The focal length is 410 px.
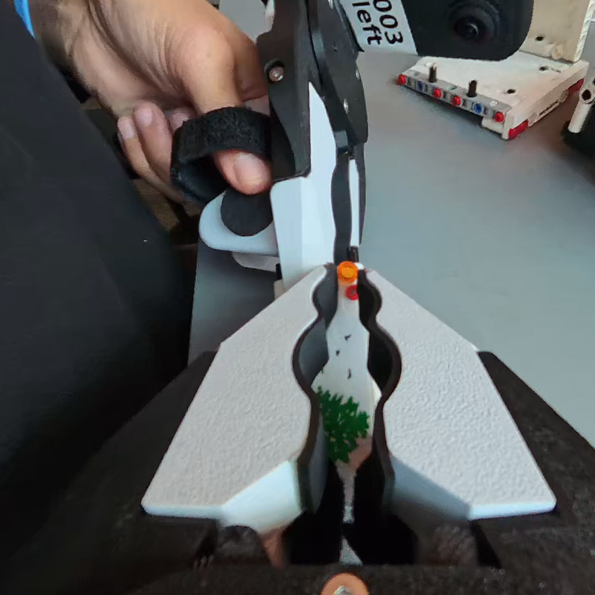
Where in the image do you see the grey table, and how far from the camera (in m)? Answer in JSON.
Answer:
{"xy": [526, 302], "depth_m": 0.182}

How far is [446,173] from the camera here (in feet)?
0.776

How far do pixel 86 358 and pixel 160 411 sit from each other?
0.075 m

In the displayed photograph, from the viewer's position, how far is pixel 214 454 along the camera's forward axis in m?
0.073

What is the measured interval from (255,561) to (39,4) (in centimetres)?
26.3

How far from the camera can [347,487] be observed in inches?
5.54

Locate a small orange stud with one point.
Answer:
(347,272)

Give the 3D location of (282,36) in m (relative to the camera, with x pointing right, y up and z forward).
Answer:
(-0.004, 0.095, 0.158)

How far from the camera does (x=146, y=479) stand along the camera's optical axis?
7.0 centimetres

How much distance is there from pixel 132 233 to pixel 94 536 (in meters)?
0.157

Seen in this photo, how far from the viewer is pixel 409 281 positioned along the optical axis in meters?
0.201

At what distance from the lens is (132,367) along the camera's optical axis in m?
0.174

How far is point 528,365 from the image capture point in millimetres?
166

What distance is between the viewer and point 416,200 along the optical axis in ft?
0.753

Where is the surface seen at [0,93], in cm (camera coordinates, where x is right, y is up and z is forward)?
(-9.7, 6.7, 15.7)
